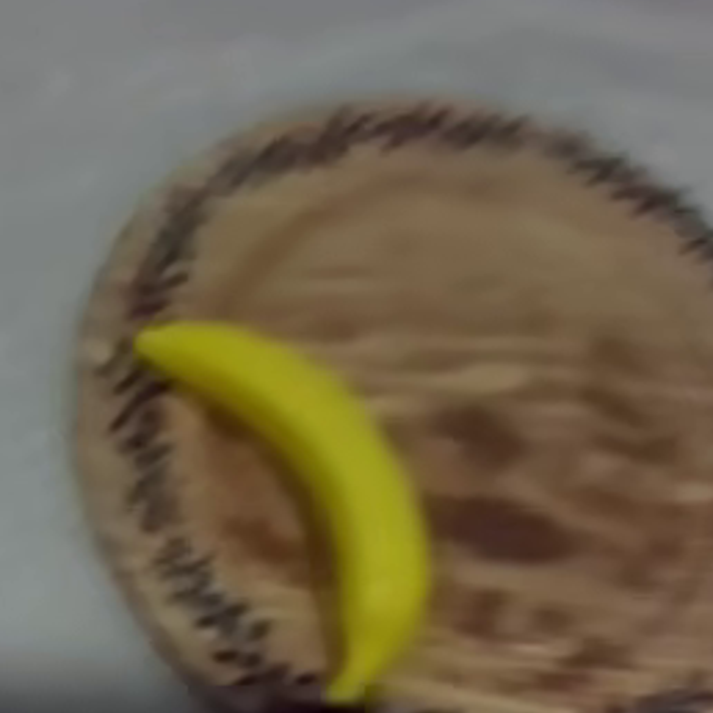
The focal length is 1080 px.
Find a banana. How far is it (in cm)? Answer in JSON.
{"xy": [233, 366], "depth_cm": 36.2}
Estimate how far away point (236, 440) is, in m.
0.376
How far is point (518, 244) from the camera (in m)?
0.435
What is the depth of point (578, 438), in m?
0.406
